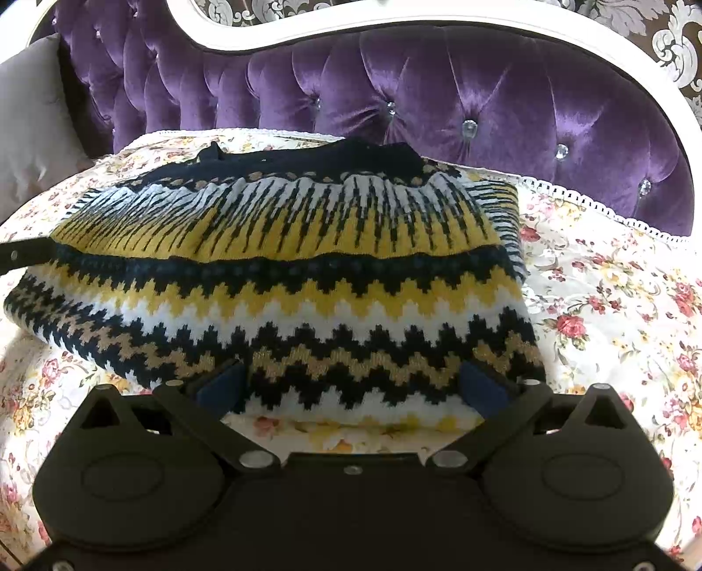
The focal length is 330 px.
Is pixel x=457, y=112 more in the foreground than pixel x=366, y=137? Yes or no? -> Yes
Camera distance of pixel x=237, y=24, in centimetres? -> 36.0 cm
Using depth, how far is pixel x=366, y=137 from pixel x=405, y=150, in centimetres? -> 7.8 cm
Looking at this photo, what's the depth of pixel x=405, y=150, in centimetres? -> 27.4 cm
